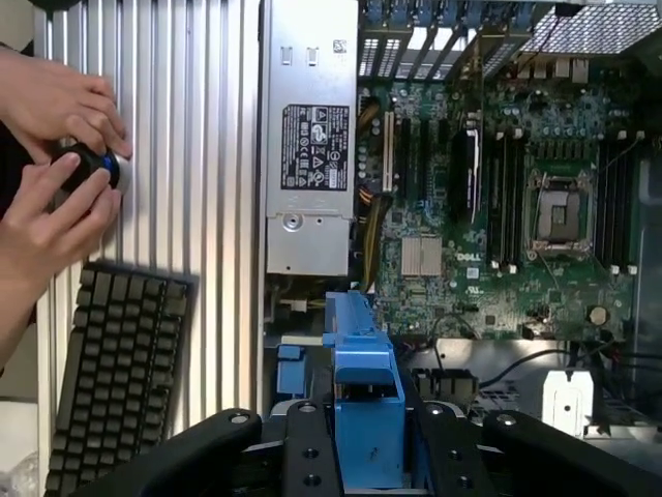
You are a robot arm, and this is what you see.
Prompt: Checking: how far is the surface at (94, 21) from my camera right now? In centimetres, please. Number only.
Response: 47

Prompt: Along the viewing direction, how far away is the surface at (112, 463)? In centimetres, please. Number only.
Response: 46

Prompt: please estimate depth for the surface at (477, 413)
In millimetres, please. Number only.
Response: 404

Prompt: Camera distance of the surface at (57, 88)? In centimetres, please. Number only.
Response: 44

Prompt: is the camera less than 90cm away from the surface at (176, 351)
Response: yep

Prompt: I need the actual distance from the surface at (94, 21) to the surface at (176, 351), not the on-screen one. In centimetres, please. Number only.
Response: 40

